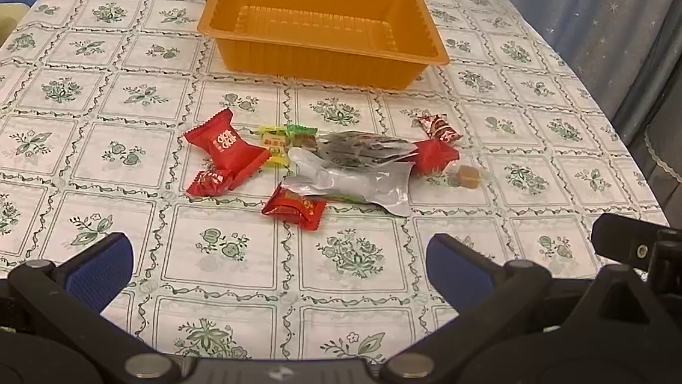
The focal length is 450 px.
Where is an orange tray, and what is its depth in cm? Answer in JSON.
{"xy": [337, 25], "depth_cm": 61.5}
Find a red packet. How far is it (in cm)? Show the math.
Position in the image: (299, 210)
Endpoints: (270, 198), (321, 217)
Apparent size = √((321 − 270)² + (217 − 198)²) = 54 px
True size ≈ 4.4 cm
Depth = focal length × true size ÷ apparent size = 450 × 4.4 ÷ 54 = 36.7 cm
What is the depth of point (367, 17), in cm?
63.3
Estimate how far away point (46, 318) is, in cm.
7.0
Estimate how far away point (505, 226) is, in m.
0.374
